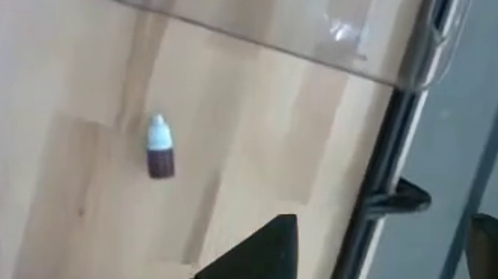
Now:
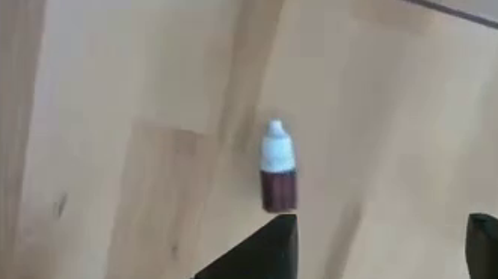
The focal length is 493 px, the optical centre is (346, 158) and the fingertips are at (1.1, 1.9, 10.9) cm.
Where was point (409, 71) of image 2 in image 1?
[247, 84]
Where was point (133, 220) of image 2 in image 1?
[49, 190]
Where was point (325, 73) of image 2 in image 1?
[191, 84]
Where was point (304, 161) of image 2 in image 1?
[178, 142]
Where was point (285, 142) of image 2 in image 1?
[165, 129]
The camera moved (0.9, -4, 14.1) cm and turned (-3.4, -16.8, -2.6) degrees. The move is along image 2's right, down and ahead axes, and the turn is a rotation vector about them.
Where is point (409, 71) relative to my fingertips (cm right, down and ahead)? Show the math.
Match in image 1: (247, 84)
Lens distortion: small, but the point shifts too little to triangulate reliably
Estimated depth ~ 26.4 cm
Right of the camera = (x - centre x) * depth / focal length = (409 - 346) * 26.4 / 493 = 3.4 cm
Down from the camera = (y - centre y) * depth / focal length = (71 - 158) * 26.4 / 493 = -4.7 cm
From the fingertips = (right, down, depth) - fingertips = (3.4, -4.7, 26.4) - (1.1, 1.9, 10.9) = (2.3, -6.6, 15.5) cm
Between the fingers? no
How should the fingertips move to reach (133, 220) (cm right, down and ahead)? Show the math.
Match in image 1: (49, 190)
Lens distortion: small
Corrected for the turn = (49, 190) rotated by (3.4, 16.8, 2.6) degrees = (221, 150)
Shift in x = 221 - 133 = 88 px
Pixels from centre = 221 - 346 = -125 px
Depth = (focal length * move right - pixels from centre * move ahead) / shift = (493 * 0.9 - (-125) * 14.1) / 88 = (443.7 - (-1762.5)) / 88 = 2206.2 / 88 = 25.1 cm
Right of the camera = (x - centre x) * depth / focal length = (133 - 346) * 25.1 / 493 = -10.8 cm
Down from the camera = (y - centre y) * depth / focal length = (220 - 158) * 25.1 / 493 = 3.2 cm
From the fingertips = (right, down, depth) - fingertips = (-10.8, 3.2, 25.1) - (1.1, 1.9, 10.9) = (-11.9, 1.3, 14.2) cm
Between the fingers? no
